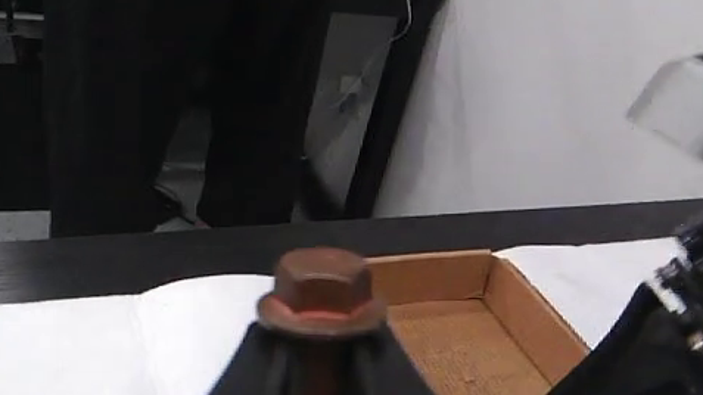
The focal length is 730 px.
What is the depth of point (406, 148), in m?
1.607
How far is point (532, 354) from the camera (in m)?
0.509
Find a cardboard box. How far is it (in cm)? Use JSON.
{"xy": [478, 332], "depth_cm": 53.0}
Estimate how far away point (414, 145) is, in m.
1.567
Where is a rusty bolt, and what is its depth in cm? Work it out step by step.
Pixel: (322, 296)
Edges: (271, 293), (372, 293)
Span in the image = 372 − 271 = 101 px
True span ≈ 1.5 cm
Distance from the camera = focal length × true span ÷ span in the image = 730 × 1.5 ÷ 101 = 10.8 cm
